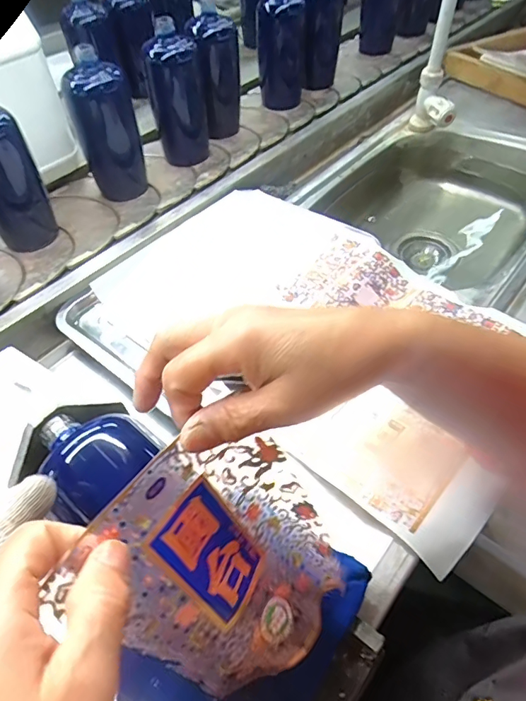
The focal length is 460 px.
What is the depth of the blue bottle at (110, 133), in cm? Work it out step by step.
Edge pixels: (79, 43), (131, 200)
Physical span: about 23.0 cm
Span in pixels = sqrt((131 - 79)^2 + (200 - 43)^2) = 165 px
Depth = focal length * physical span / span in pixels = 460 * 23.0 / 165 = 64.1 cm
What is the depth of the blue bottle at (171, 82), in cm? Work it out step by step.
Edge pixels: (164, 16), (185, 166)
Physical span: about 23.2 cm
Span in pixels = sqrt((185 - 164)^2 + (166 - 16)^2) = 151 px
Depth = focal length * physical span / span in pixels = 460 * 23.2 / 151 = 70.7 cm
